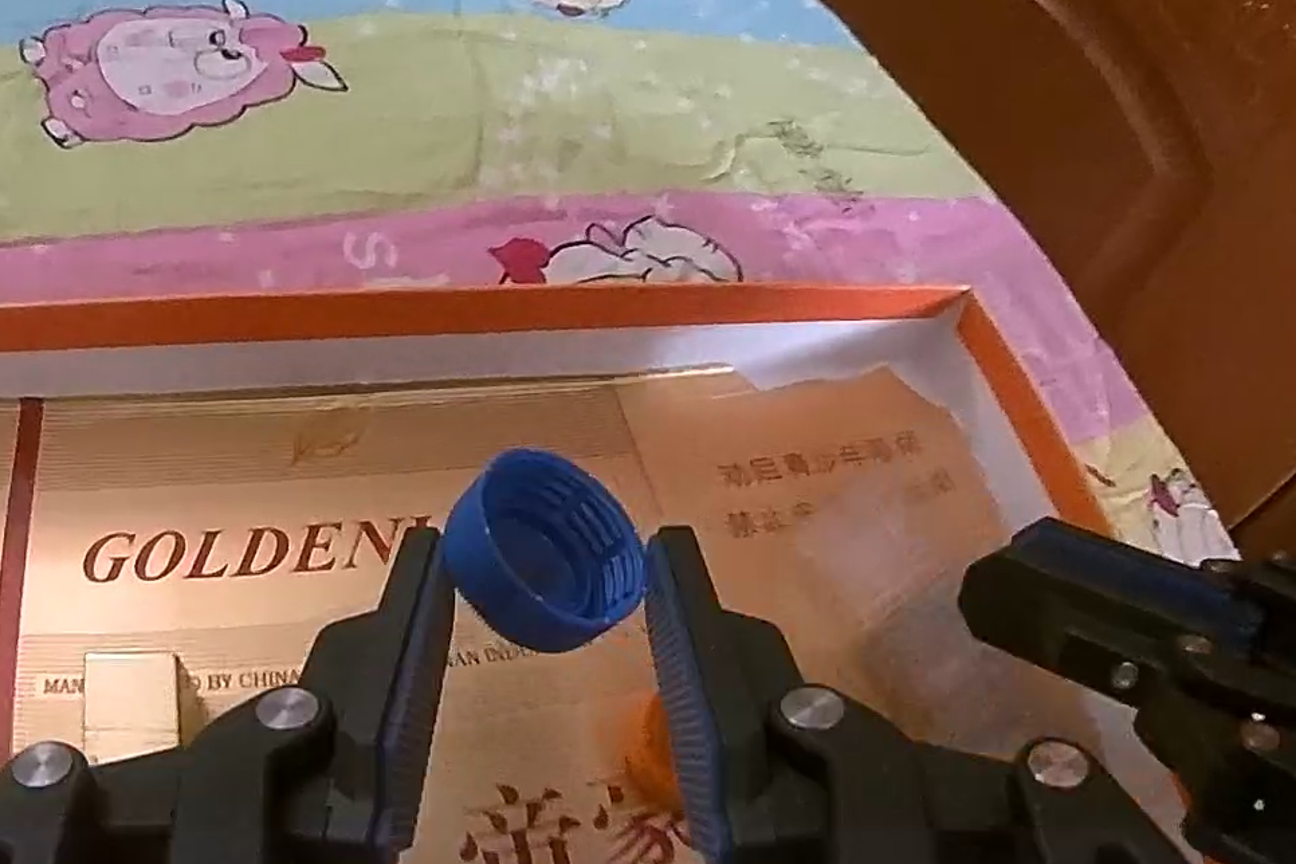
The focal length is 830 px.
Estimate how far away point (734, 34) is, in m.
0.40
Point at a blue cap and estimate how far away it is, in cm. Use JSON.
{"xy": [542, 548], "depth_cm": 12.3}
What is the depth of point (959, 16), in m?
0.63
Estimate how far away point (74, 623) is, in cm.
13.9
